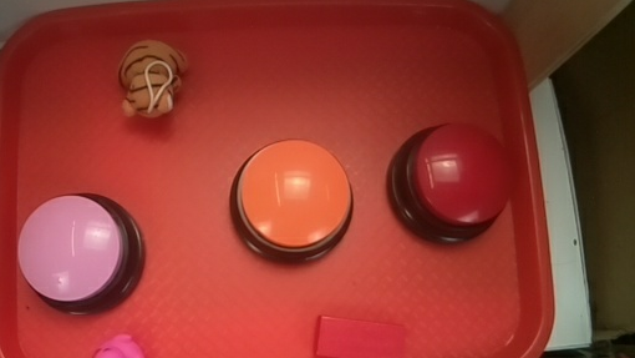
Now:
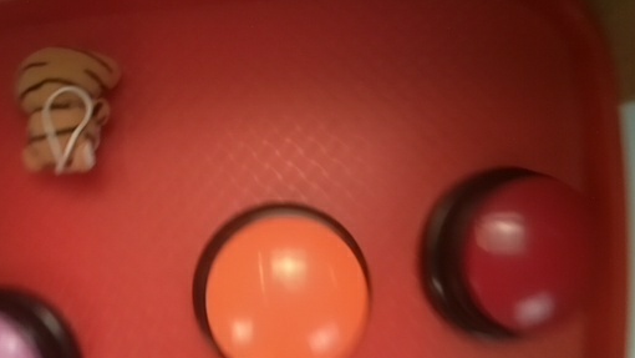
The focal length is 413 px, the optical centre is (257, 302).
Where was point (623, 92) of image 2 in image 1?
[527, 79]
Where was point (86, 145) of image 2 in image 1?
[168, 95]
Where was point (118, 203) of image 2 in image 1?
[181, 144]
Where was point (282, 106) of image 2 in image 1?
[295, 88]
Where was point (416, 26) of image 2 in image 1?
[384, 43]
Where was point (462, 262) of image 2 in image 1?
[415, 176]
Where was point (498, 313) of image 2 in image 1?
[441, 210]
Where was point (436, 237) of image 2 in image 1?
[399, 168]
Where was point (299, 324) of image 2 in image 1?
[305, 210]
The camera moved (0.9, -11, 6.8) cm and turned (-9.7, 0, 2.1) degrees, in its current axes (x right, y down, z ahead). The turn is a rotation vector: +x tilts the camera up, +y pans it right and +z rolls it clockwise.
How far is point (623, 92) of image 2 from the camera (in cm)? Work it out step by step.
Match in image 1: (527, 79)
Lens distortion: too large to triangulate
Estimated depth ≈ 18.0 cm
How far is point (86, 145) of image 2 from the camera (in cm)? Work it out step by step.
Match in image 1: (168, 95)
Lens distortion: small
Without the rotation = (168, 95) rotated by (9.7, 0, -2.1) degrees = (149, 2)
Shift in y = 2 - 145 = -143 px
Pixels from centre = 2 - 302 = -300 px
Depth = (focal length × move down - pixels from centre × move ahead) / shift = (413 × (-11) - (-300) × 6.8) / (-143) = (-4543 - (-2040)) / (-143) = -2503 / (-143) = 17.5 cm
